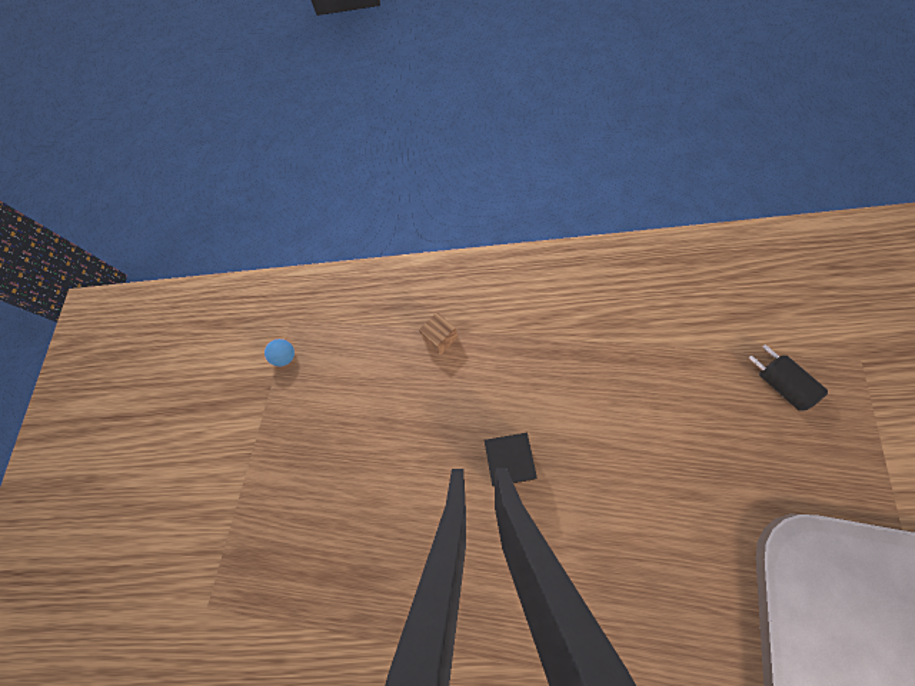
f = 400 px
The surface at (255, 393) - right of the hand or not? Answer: no
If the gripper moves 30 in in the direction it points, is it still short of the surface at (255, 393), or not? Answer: no
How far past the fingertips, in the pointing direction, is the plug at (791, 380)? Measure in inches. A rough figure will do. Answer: Approximately 8 in.
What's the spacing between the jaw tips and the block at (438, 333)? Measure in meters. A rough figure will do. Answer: Roughly 0.27 m.
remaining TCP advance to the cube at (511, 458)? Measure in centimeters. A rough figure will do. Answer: 19 cm more.
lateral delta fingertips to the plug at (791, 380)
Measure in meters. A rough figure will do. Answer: Best guess: 0.31 m to the right.
